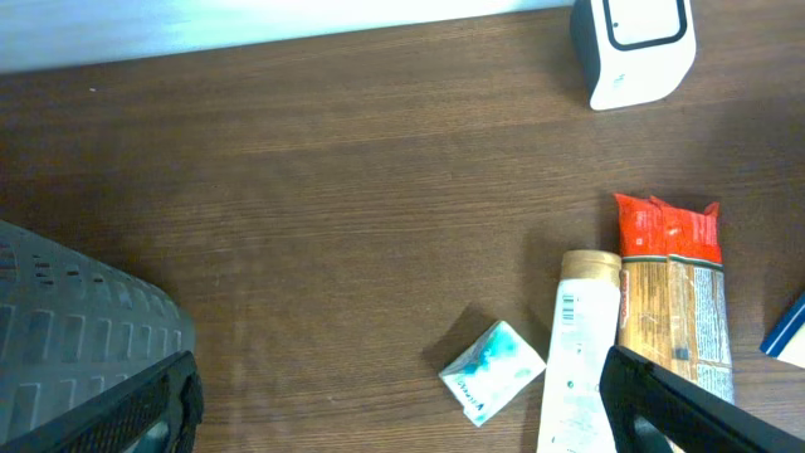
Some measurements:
distance from camera to the tan cap ... 34.4 cm
the tan cap left/right of gripper ... Right
the small green tissue packet horizontal offset from tool tip ... 7.9 cm to the right
forward gap from the jaw tips along the tool axis to the small green tissue packet ... 18.1 cm
